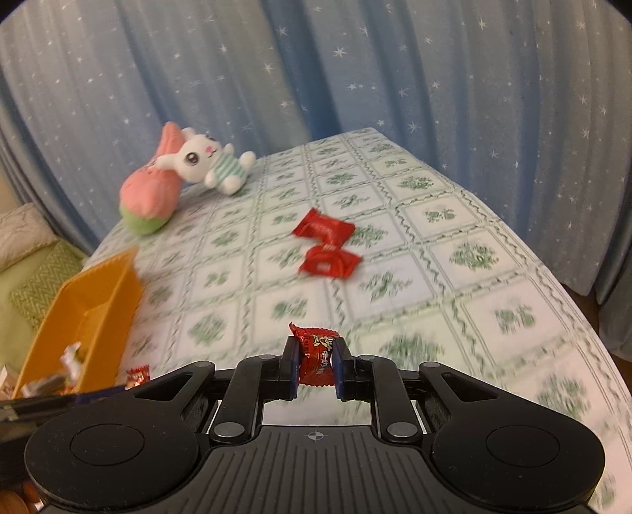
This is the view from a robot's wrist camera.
Need to know the nearer one: the spot at pixel (424,236) or the spot at pixel (106,116). Reply in plain English.
=> It's the spot at pixel (424,236).
Compute the depth of the spot at pixel (314,183) in camera coordinates. (Unit: centimeters) No need to be exact. Reply in plain English.
=> Maybe 51 centimeters.
Give an estimate of the distance between the spot at pixel (401,101) and the spot at pixel (339,56). (Unit: centimeters) No need to be exact. Reply in plain English.
=> Roughly 21 centimeters in a straight line.
I'm wondering how far the spot at pixel (314,183) is from the spot at pixel (349,343). (Unit: centimeters) No need to be exact. Reply in plain English.
=> Close to 34 centimeters.
How far away does the spot at pixel (550,188) sit from the point where this was shot, in centimeters? No need to be exact. Reply in plain English.
=> The camera is 77 centimeters from the spot at pixel (550,188).
i need the depth for the spot at pixel (349,343)
(Unit: centimeters) No need to be exact. Reply in plain English.
=> Around 25 centimeters.
Estimate depth: the spot at pixel (339,56). (Unit: centimeters) No need to be exact. Reply in plain English.
=> Maybe 61 centimeters.
Where along the depth axis is the spot at pixel (401,101), counting from the camera, in centimeters? No need to be exact. Reply in plain English.
=> The depth is 69 centimeters.
